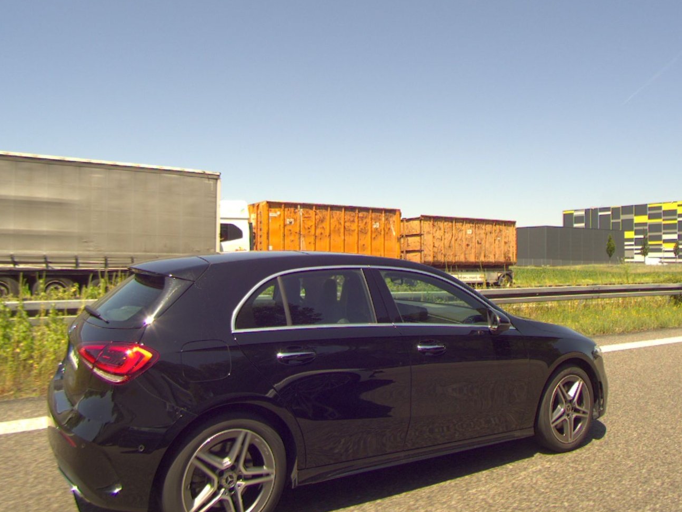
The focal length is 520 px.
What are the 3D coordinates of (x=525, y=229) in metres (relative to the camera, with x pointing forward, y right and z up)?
(30.30, 10.62, 1.45)

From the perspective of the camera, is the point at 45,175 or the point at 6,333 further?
the point at 45,175

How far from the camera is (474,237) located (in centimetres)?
2801

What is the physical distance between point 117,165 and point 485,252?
2008 cm

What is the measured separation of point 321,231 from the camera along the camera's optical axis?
22736mm

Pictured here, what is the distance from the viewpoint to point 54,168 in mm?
13532

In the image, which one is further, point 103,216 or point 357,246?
point 357,246

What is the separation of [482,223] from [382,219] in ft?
22.6

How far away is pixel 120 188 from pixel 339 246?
10.8 metres

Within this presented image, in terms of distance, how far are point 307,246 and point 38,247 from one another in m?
11.1

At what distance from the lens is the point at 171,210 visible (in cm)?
1519

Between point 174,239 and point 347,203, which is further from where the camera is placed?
point 347,203

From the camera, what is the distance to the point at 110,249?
14.3m

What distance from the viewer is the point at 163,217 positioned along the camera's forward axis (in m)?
15.0

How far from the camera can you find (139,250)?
579 inches

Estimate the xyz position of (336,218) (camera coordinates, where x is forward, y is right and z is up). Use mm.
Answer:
(23077, -224, 1627)

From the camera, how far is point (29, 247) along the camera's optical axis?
13126mm

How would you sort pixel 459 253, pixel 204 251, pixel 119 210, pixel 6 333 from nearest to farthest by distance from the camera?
pixel 6 333 → pixel 119 210 → pixel 204 251 → pixel 459 253

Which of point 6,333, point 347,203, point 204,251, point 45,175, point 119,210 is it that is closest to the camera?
point 6,333

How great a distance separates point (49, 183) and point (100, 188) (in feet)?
4.18

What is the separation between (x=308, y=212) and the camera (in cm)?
2235

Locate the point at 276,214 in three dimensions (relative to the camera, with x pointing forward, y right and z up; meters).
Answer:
(21.46, -2.73, 1.69)

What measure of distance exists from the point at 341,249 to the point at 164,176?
990cm
